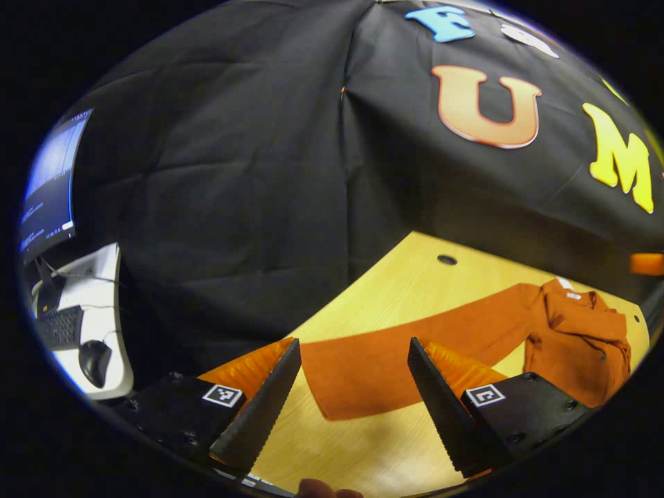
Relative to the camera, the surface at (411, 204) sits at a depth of 59.3 centimetres.
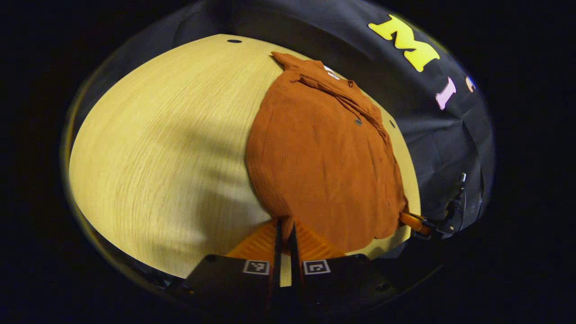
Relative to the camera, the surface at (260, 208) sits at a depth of 13.5 centimetres.
